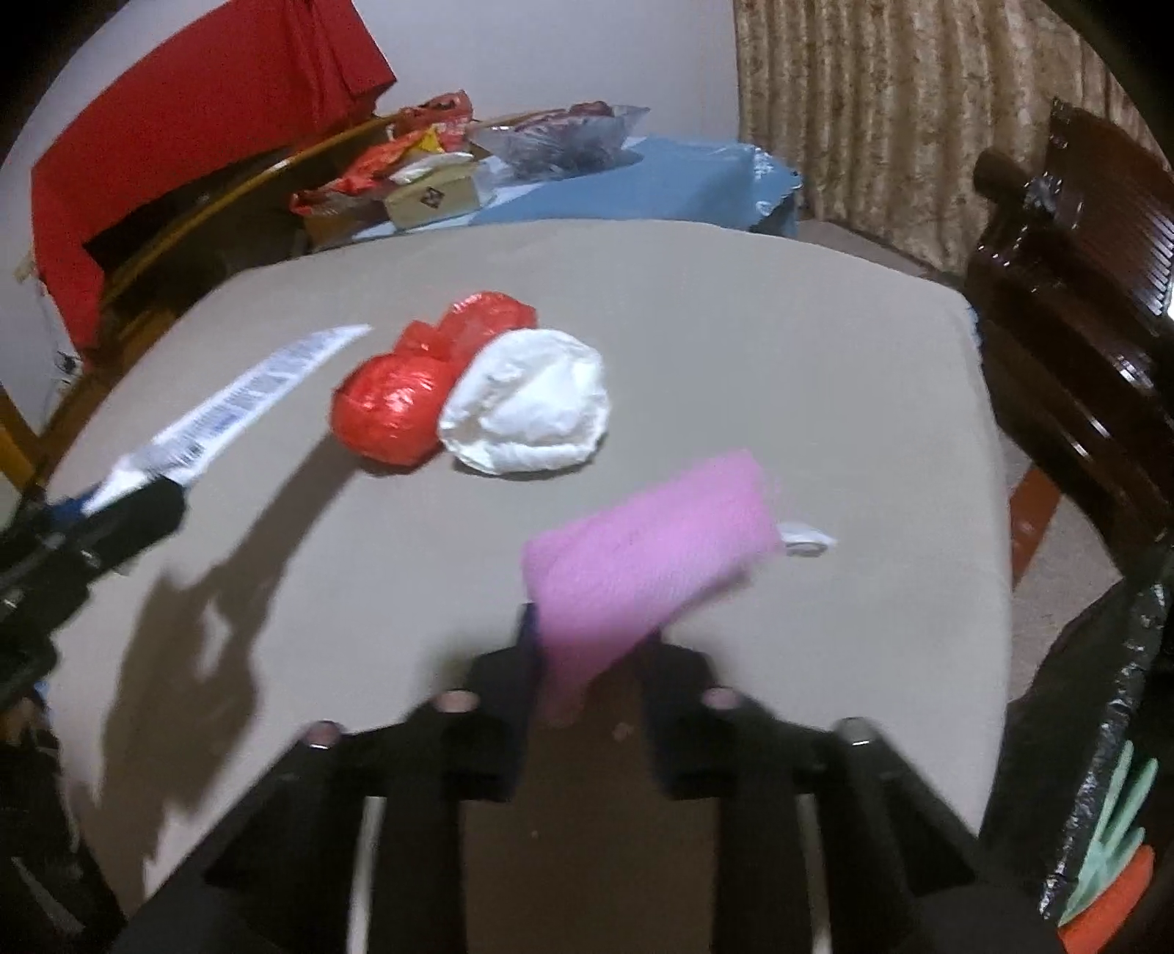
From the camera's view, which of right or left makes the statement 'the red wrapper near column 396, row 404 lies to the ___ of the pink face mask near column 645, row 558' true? left
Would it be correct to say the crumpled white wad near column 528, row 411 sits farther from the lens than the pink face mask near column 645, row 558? yes
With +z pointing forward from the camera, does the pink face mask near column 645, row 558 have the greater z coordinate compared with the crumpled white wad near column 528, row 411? no
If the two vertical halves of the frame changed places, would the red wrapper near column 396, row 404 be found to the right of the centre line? yes
